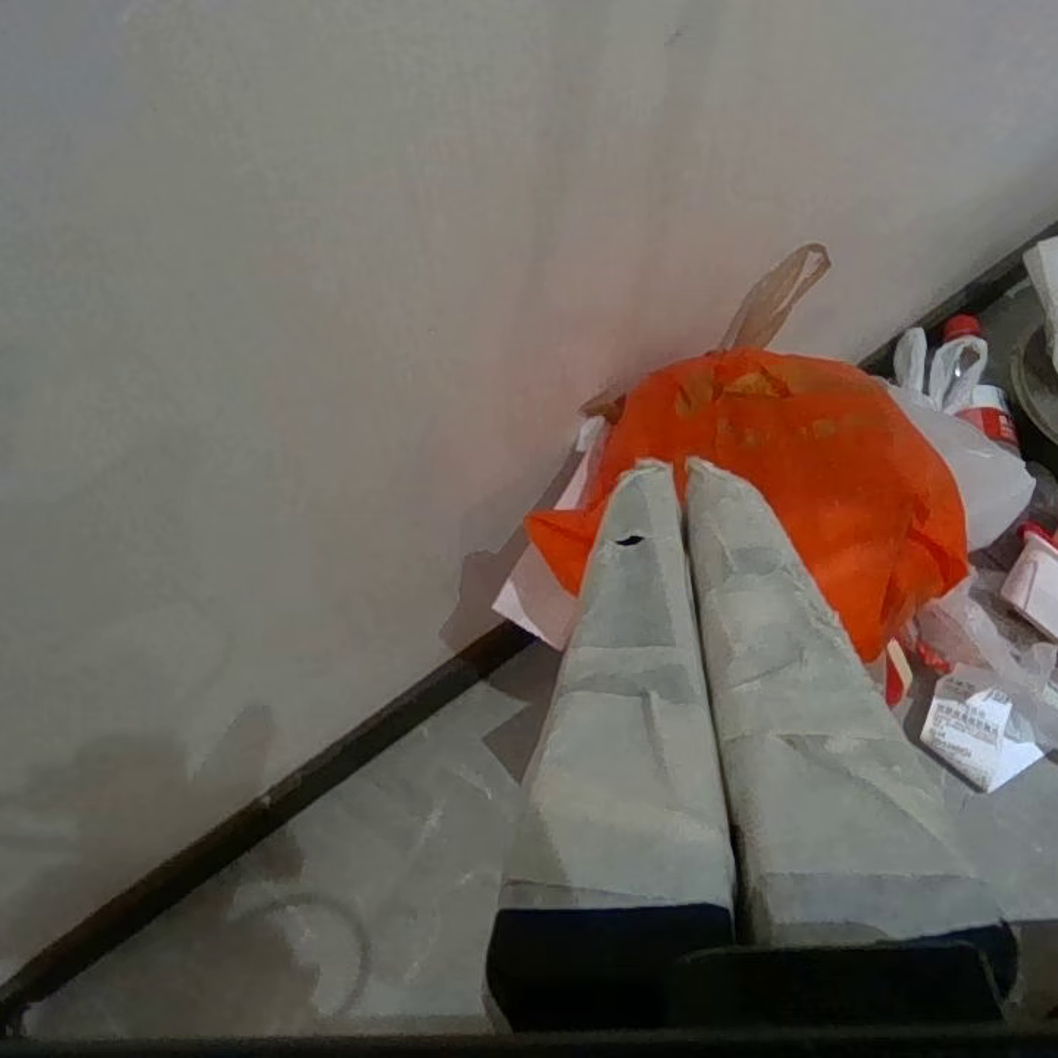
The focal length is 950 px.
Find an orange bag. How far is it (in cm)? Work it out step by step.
Location: (792, 420)
Endpoints: (656, 372), (884, 641)
Size in the image = sqrt((884 - 656)**2 + (641 - 372)**2) = 353 px
Actual size ~ 20.0 cm
Depth = focal length * actual size / size in the image = 950 * 20.0 / 353 = 53.8 cm
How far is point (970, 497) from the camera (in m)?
0.612
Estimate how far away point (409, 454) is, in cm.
51.0
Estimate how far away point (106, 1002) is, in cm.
67.9
